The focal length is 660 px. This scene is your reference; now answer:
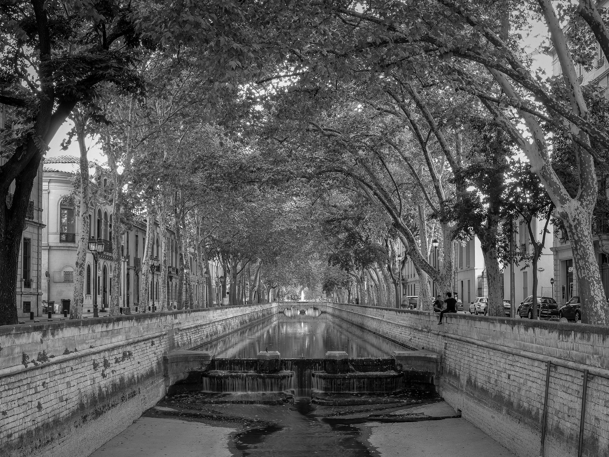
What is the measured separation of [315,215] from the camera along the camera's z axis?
142ft

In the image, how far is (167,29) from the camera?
11642 mm

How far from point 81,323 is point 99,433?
2.42m

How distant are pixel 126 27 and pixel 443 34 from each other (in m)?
6.91

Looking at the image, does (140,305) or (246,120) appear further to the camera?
(140,305)

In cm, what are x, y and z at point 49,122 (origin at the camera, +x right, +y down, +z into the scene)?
(-513, -214, 1317)

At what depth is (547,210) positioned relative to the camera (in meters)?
22.0

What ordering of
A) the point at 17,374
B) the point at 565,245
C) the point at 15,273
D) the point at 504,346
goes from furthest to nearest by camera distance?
the point at 565,245, the point at 504,346, the point at 15,273, the point at 17,374

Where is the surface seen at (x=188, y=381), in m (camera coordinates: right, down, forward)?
(-3.89, 5.11, 21.95)

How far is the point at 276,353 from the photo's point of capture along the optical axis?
23398 mm

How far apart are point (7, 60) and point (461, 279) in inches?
2163

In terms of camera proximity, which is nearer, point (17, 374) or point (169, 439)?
point (17, 374)

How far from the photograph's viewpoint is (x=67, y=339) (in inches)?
504

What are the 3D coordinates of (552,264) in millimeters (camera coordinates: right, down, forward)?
(19228, 2798, 50964)

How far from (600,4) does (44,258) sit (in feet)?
125

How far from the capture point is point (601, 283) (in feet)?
43.8

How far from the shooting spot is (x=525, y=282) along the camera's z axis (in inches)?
2013

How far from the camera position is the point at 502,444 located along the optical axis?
14111 millimetres

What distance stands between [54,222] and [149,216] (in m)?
15.4

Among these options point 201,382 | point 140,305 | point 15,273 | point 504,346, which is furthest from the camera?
point 140,305

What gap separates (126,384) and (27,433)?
6.12 metres

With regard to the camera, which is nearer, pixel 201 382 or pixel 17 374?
pixel 17 374

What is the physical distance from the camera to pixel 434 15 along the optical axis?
13573mm
